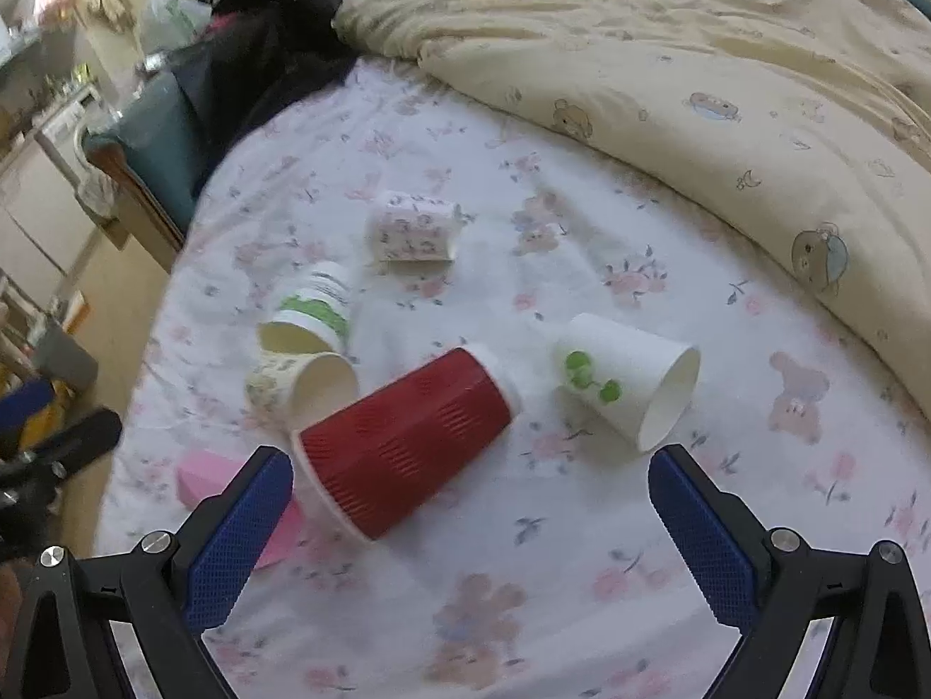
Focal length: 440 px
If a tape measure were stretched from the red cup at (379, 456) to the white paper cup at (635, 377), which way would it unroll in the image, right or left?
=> right
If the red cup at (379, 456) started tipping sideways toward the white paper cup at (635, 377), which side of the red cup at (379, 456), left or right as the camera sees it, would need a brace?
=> right
